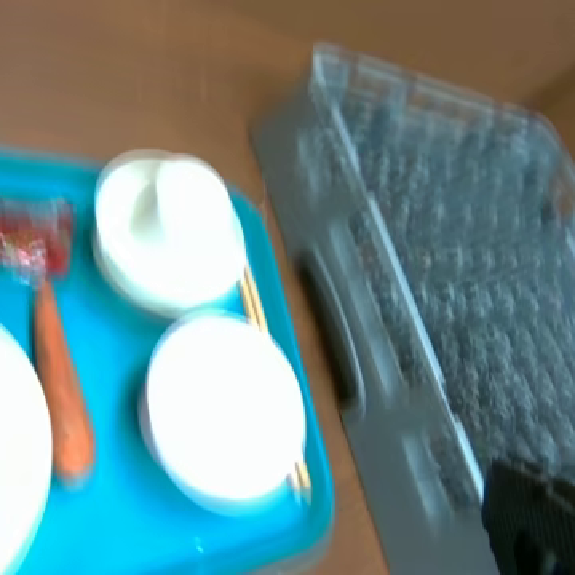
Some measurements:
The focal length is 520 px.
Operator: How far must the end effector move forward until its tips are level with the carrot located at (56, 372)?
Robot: 19.6 cm.
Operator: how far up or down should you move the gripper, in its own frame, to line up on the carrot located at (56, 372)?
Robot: Down by 11.7 cm.
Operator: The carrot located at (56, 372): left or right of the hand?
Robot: Left.
